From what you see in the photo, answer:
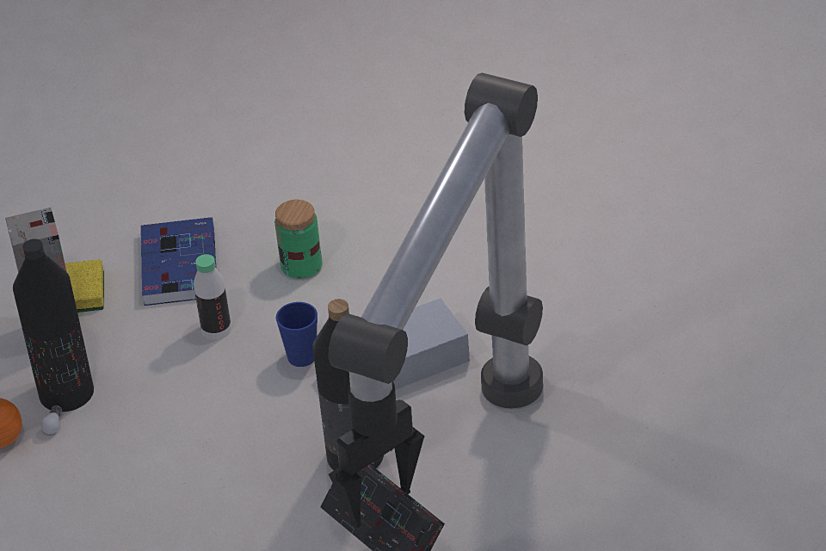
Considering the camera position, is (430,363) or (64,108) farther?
(64,108)

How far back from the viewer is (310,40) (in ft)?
14.103

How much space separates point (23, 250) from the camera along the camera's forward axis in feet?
11.229

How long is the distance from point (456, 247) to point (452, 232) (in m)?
0.745

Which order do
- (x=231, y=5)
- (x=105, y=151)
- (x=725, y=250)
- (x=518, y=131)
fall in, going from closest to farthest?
1. (x=518, y=131)
2. (x=725, y=250)
3. (x=105, y=151)
4. (x=231, y=5)

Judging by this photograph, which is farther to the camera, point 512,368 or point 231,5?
point 231,5

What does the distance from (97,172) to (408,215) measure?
0.575 meters

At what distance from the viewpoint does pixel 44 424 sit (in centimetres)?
354.7

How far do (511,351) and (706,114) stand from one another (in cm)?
79.2

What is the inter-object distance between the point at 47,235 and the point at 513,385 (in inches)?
30.05

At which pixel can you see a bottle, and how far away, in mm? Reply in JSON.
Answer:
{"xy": [52, 331], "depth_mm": 3484}

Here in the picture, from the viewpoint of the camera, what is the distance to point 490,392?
11.596ft

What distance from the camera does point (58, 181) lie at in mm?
4032

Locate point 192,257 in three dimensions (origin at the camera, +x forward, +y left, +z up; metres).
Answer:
(3.819, 0.370, 0.030)

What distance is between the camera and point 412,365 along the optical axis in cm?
357.3

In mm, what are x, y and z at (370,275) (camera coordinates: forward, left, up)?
(3795, 71, 1)

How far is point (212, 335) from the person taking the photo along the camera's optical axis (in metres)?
3.695

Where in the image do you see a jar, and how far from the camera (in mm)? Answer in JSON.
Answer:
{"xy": [298, 238], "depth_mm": 3733}

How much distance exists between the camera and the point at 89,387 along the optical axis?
11.837ft
